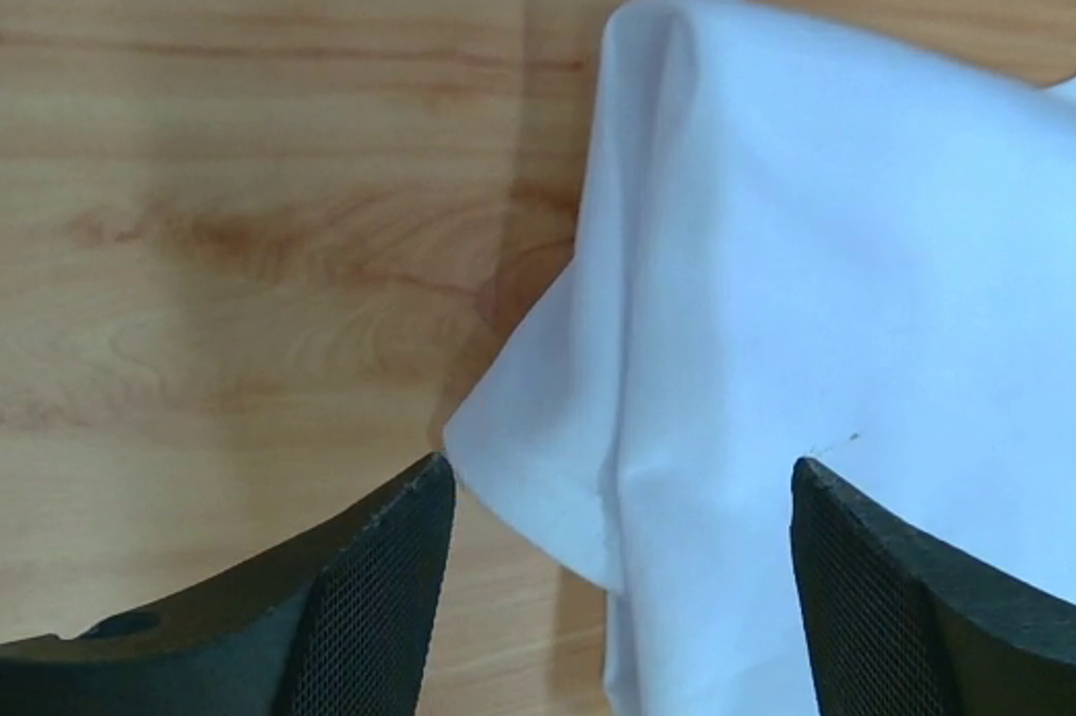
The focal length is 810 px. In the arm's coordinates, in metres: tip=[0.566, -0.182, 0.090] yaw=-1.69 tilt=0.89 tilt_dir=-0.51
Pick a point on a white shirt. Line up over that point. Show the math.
White shirt: pixel (880, 327)
Where the gripper would land: (529, 444)
Offset right in the image: about 0.100 m
Offset up in the image: about 0.029 m
Image right, in the arm's axes = (cos(yaw), sin(yaw)) = (cos(-1.69), sin(-1.69)) = (-0.119, -0.993)
Image up, in the arm's axes = (-sin(yaw), cos(yaw)) = (0.993, -0.119)
Move = offset right * image right + offset up * image up = 0.100 * (-0.119, -0.993) + 0.029 * (0.993, -0.119) = (0.017, -0.103) m
New position = tip + move = (0.566, -0.182) + (0.017, -0.103) = (0.583, -0.285) m
Distance to move = sqrt(0.017^2 + (-0.103)^2) = 0.104 m
Lined up to begin with (within 0.02 m)? 0.104 >= 0.02, so no
